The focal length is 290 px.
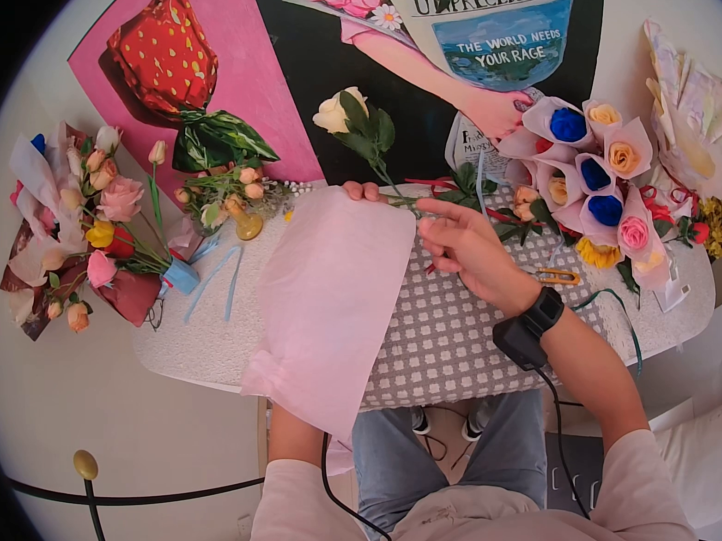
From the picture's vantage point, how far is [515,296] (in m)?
0.271

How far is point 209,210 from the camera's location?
0.462m

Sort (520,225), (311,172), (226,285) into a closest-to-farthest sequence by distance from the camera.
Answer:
(520,225), (226,285), (311,172)

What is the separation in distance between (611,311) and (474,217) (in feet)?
0.864

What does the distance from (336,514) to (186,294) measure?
1.561 feet

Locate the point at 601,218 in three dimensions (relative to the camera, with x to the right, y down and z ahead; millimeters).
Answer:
(352, -85, 306)

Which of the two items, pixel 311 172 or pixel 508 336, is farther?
pixel 311 172

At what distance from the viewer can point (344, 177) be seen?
1.601 feet

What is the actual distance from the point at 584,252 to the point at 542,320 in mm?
191

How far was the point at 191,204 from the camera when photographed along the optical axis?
49.1 centimetres

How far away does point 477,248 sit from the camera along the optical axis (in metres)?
0.271

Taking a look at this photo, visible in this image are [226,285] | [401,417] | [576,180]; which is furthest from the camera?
[401,417]

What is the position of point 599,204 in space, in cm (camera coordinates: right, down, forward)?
(34.2, -10.5, 29.8)

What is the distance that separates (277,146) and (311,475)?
1.665 ft

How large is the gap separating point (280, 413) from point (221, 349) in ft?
0.611

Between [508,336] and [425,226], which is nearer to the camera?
[508,336]

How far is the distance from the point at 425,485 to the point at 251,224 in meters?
0.656

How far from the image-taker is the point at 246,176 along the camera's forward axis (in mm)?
461

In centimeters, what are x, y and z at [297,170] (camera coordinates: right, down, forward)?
(-12.9, -19.8, 53.4)

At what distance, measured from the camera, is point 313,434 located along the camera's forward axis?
282 mm

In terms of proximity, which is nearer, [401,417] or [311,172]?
[311,172]

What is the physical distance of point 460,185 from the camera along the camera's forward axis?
423 mm

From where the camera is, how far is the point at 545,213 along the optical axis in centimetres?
37.1
